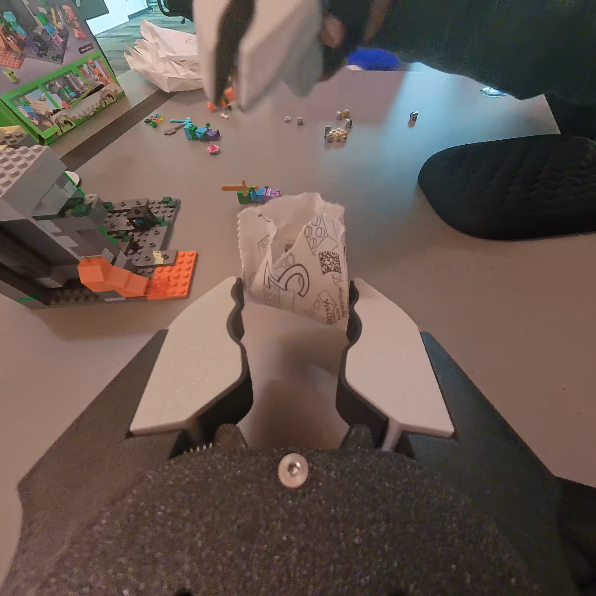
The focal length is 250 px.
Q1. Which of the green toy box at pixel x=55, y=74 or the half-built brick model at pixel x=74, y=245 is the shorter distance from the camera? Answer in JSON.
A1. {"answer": "half-built brick model"}

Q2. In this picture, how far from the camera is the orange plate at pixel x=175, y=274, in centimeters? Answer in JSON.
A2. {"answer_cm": 20.9}

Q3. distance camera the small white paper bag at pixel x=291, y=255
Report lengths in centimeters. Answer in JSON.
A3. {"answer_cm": 10.4}

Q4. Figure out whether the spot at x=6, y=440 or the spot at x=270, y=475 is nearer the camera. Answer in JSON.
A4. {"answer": "spot at x=270, y=475"}

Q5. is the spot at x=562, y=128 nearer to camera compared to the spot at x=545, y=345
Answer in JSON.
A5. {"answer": false}

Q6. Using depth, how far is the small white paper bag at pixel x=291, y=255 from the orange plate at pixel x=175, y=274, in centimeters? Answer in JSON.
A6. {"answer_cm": 14.5}

